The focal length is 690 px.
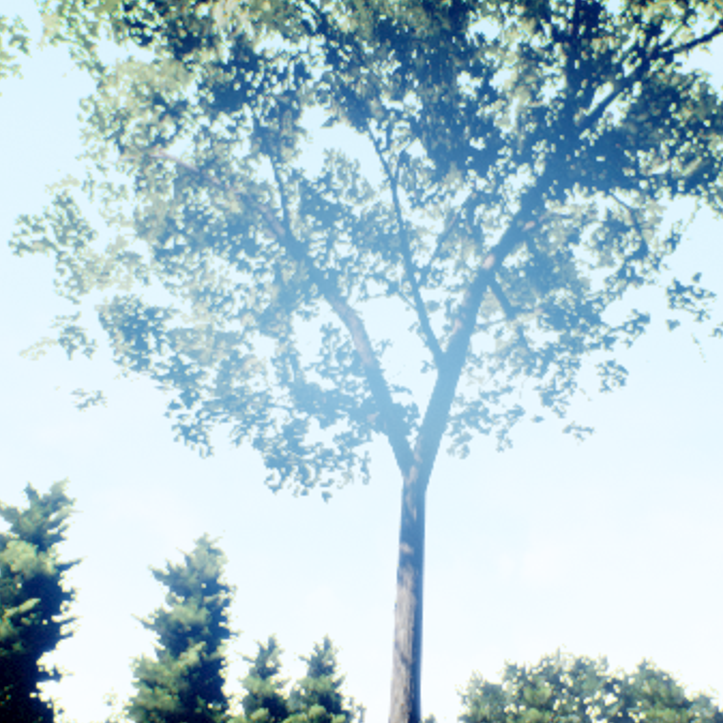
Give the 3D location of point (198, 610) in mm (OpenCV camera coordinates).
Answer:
(-6997, 10943, 29793)

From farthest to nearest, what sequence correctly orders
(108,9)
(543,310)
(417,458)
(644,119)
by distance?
1. (543,310)
2. (644,119)
3. (417,458)
4. (108,9)

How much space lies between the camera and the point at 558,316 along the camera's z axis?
58.0 feet

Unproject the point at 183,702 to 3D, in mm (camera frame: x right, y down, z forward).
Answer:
(-7143, 13940, 27511)

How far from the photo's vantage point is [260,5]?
11.0 meters

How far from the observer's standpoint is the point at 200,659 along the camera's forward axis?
29.1 m

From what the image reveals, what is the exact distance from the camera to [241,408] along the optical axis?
570 inches

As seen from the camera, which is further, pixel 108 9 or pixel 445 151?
pixel 445 151

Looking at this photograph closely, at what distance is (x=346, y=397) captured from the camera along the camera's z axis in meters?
15.9

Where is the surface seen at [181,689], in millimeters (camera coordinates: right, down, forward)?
(-7225, 13411, 27545)

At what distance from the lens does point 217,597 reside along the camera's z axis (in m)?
31.1

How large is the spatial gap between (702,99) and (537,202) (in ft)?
19.1

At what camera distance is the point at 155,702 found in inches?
1053

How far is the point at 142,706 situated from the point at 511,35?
27.4 m

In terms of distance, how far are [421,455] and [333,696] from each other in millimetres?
31799

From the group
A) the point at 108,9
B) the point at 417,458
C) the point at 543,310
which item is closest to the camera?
the point at 108,9

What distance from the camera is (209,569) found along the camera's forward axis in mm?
30948

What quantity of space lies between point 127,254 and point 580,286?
1334 centimetres

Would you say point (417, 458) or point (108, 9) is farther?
point (417, 458)

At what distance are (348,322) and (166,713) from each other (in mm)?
20872

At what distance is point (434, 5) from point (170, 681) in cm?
2544

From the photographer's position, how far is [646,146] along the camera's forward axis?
17.5m

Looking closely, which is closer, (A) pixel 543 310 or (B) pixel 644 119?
(B) pixel 644 119
